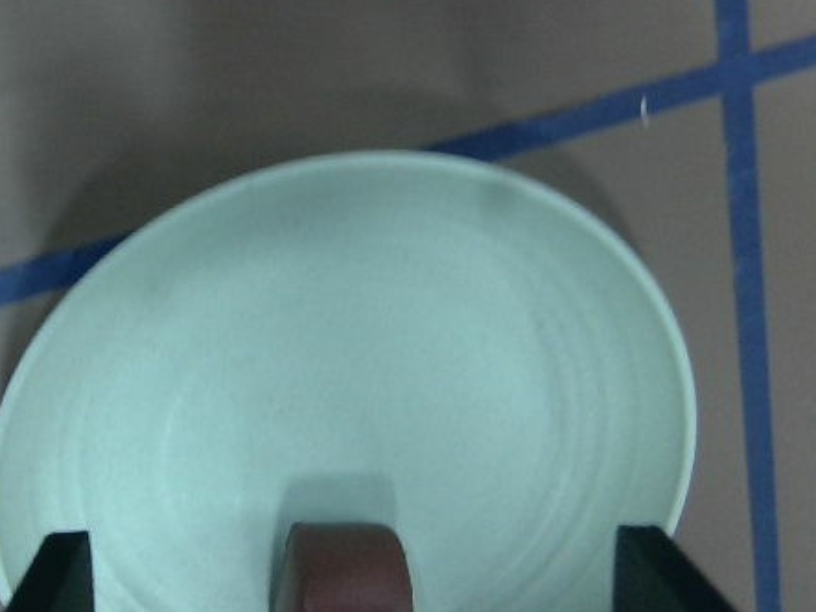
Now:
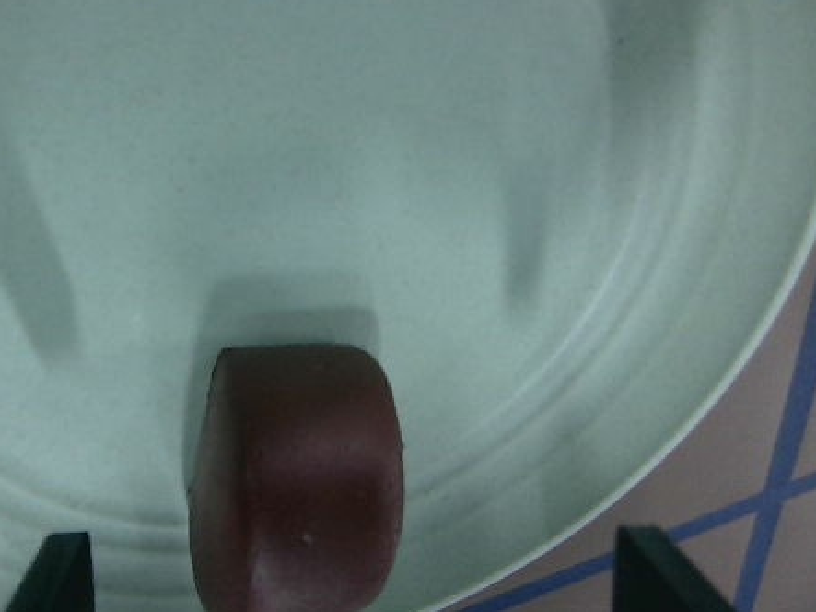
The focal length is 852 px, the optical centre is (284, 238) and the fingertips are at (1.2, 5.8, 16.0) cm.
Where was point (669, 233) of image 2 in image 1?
[601, 447]
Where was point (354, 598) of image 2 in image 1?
out of view
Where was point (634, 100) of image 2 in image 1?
[557, 357]
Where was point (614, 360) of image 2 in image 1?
[581, 542]
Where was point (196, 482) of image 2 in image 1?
out of view
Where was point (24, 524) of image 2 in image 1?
out of view
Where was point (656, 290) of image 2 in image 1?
[601, 488]
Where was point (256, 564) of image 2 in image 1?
out of view
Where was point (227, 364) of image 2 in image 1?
[295, 534]
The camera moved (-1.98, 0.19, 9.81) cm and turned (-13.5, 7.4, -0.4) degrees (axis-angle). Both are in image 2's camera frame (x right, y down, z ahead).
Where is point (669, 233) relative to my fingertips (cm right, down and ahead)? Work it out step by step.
Same point in image 1: (601, 447)
Lens distortion: small
Without the rotation = (601, 447) rotated by (13.5, -7.4, 0.4) degrees = (473, 240)
Disparity in x = 473 − 669 = -196 px
Pixels from centre = 473 − 284 = 189 px
Depth = (focal length × move right − pixels from centre × move ahead) / disparity = (852 × (-1.98) − 189 × 9.81) / (-196) = (-1686.96 − 1854.09) / (-196) = -3541.05 / (-196) = 18.1 cm
Right of the camera = (x − centre x) × depth / focal length = (669 − 284) × 18.1 / 852 = 8.2 cm
Down from the camera = (y − centre y) × depth / focal length = (233 − 238) × 18.1 / 852 = -0.1 cm
Offset = (right, down, depth) − fingertips = (8.2, -0.1, 18.1) − (1.2, 5.8, 16.0) = (7.0, -5.9, 2.1) cm
If I closed now, would that point be between the fingertips? no
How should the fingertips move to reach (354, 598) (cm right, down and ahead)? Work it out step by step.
Same point in image 1: out of view, so can't triangulate
Depth ≈ 16.6 cm
Right of the camera = (x − centre x) × depth / focal length = (354 − 284) × 16.6 / 852 = 1.4 cm
Down from the camera = (y − centre y) × depth / focal length = (598 − 238) × 16.6 / 852 = 7.0 cm
Offset = (right, down, depth) − fingertips = (1.4, 7.0, 16.6) − (1.2, 5.8, 16.0) = (0.2, 1.2, 0.6) cm
If I closed now, would that point be between the fingertips? maybe
